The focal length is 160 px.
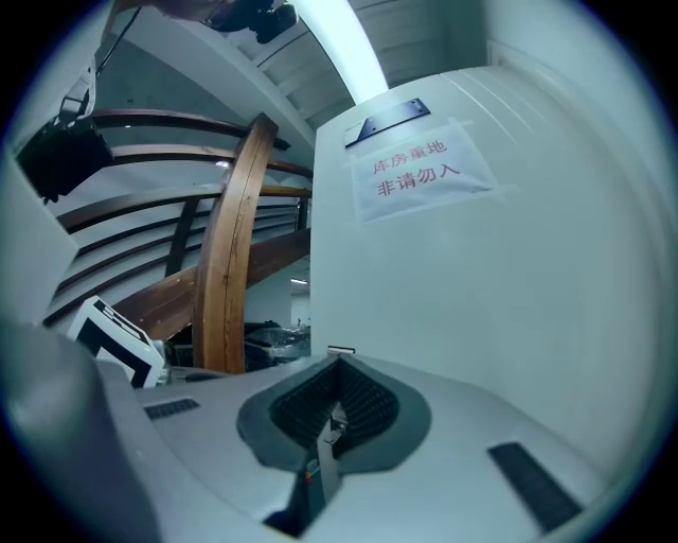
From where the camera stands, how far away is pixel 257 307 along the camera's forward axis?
1.993 meters

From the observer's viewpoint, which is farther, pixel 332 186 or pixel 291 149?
pixel 291 149

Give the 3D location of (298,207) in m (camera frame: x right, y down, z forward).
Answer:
(-0.823, -1.265, 2.937)

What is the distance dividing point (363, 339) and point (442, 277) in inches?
7.62

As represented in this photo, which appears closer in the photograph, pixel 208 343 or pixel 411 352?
pixel 411 352

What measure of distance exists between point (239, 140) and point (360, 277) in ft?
3.179

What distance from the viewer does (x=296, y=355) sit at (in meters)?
0.882

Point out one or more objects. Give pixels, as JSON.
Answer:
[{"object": "key", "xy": [325, 430]}]

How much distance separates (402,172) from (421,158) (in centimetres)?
5.7

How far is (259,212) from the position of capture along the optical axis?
7.225 feet

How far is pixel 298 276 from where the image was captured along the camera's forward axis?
2.782 meters

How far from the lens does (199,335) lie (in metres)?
0.389

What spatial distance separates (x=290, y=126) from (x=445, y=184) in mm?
1031

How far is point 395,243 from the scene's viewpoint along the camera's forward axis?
1.020 feet

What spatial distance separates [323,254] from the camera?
0.412m

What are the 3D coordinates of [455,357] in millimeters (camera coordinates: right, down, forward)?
(192, 144, 216)

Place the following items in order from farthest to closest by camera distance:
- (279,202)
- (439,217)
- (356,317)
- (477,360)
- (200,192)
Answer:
(279,202) > (200,192) > (356,317) > (439,217) > (477,360)

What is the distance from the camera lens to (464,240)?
23.9cm
